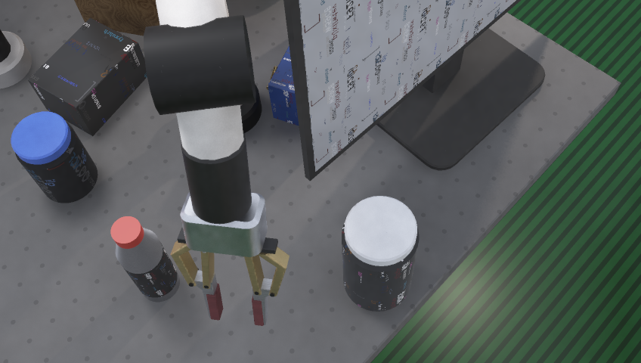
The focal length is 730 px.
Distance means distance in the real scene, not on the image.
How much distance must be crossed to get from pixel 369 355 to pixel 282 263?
20.5 centimetres

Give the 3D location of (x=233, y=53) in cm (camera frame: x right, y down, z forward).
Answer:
(-5.8, -8.6, 49.0)

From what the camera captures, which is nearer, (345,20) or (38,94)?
(345,20)

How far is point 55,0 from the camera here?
107.7 centimetres

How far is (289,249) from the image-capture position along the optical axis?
0.868m

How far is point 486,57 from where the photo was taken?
0.981m

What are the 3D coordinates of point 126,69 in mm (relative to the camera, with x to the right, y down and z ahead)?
(-253, -145, 952)

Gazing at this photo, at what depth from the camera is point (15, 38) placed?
0.999 m

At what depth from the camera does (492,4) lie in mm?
880

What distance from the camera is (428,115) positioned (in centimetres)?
94.0

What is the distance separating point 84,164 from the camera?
0.877 m

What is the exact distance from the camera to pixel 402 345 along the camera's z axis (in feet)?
5.779

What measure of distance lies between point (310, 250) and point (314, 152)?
13.9cm

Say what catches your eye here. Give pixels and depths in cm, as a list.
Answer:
- box (90, 76): 92.2 cm
- bottle (144, 259): 75.0 cm
- jar (379, 252): 70.4 cm

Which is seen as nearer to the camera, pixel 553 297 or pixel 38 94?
pixel 38 94

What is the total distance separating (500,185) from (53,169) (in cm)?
53.2

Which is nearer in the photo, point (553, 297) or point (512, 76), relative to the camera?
point (512, 76)

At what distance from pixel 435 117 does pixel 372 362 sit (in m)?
0.958
